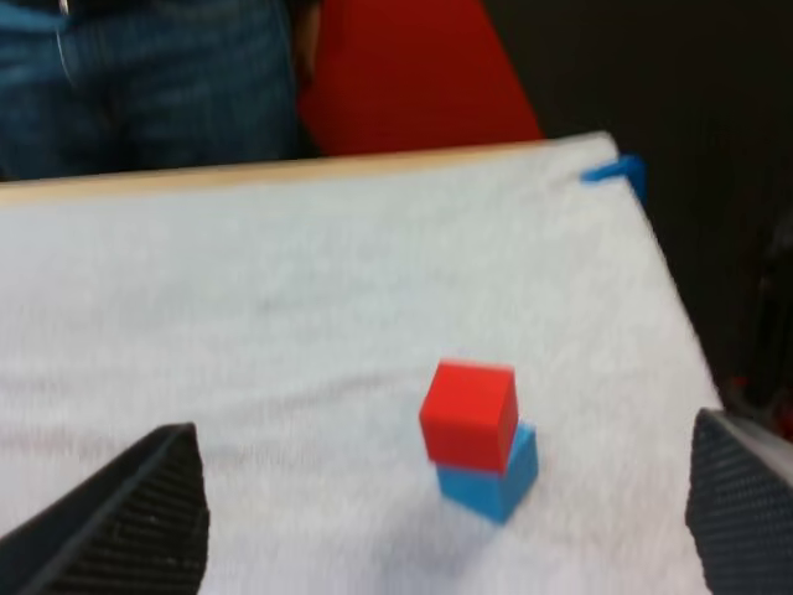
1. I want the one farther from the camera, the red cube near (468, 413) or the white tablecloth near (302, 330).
white tablecloth
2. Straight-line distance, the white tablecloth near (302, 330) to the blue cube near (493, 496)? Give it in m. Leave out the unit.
0.208
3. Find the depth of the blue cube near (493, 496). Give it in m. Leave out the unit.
0.385
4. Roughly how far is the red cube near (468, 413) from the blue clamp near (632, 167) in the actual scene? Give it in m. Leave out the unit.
0.380
